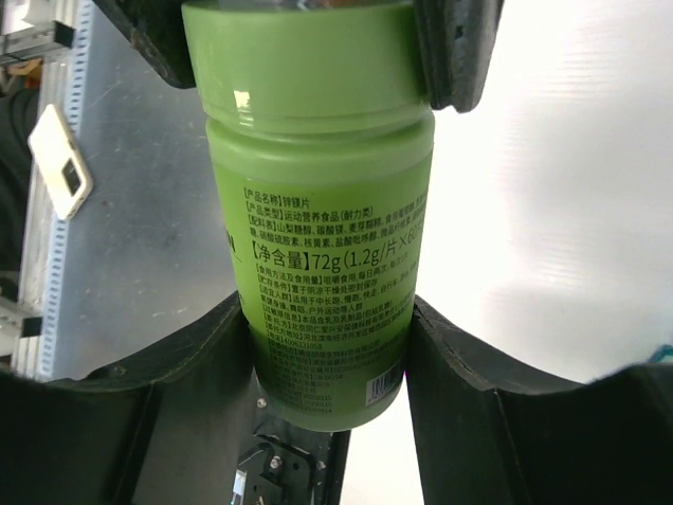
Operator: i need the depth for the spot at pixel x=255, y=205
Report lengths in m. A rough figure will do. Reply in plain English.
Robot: Somewhere near 0.08 m.
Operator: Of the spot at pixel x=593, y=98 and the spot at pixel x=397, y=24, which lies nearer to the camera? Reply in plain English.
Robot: Going with the spot at pixel x=397, y=24.
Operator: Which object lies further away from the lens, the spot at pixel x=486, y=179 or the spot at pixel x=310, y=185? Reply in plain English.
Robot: That would be the spot at pixel x=486, y=179.
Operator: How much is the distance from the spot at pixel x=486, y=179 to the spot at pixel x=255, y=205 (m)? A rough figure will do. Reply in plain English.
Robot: I'd say 0.26 m.
